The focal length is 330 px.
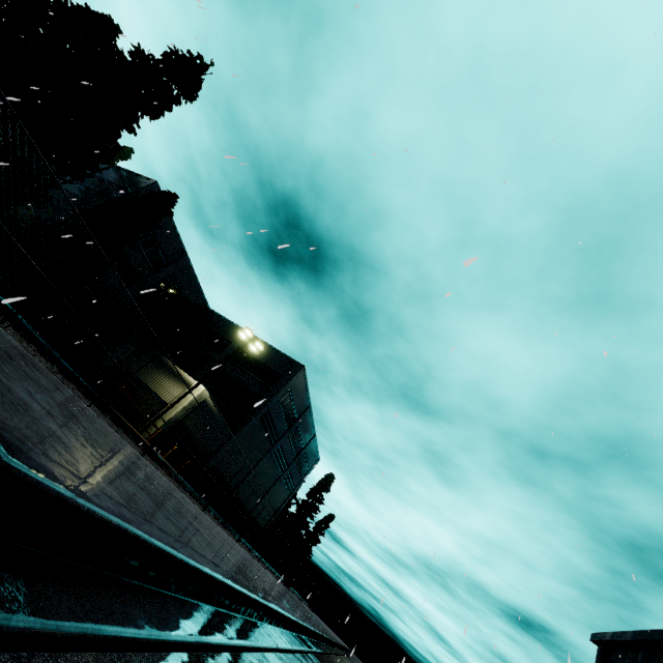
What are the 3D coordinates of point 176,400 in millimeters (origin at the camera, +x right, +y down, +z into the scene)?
(-10300, 4582, 22047)

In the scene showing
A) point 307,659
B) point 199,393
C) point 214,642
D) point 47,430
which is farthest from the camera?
point 199,393

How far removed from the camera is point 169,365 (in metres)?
26.3

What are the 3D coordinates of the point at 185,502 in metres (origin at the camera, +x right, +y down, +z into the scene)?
(-3.51, 4.14, 8.00)

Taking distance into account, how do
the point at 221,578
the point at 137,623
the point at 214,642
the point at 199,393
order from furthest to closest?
the point at 199,393 > the point at 221,578 > the point at 214,642 > the point at 137,623

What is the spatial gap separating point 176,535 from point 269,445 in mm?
36518

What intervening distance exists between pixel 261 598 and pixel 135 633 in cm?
347

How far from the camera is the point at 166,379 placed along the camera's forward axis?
996 inches

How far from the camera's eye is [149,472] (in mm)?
6266

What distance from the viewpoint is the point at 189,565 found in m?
2.38

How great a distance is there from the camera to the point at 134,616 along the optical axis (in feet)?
5.26

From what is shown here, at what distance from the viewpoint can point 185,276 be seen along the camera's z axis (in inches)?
1494

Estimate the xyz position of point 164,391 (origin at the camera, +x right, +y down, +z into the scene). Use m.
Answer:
(-12.41, 4.42, 24.59)

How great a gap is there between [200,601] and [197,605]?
0.13 metres

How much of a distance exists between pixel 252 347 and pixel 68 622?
2575 cm

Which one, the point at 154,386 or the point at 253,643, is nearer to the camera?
the point at 253,643

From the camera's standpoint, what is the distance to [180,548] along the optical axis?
2439mm

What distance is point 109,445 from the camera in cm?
432

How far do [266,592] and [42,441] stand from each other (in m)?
6.22

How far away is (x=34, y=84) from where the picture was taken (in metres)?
13.0

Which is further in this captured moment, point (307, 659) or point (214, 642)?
point (307, 659)

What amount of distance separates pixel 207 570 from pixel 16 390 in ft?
6.50

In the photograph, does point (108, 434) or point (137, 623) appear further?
point (108, 434)
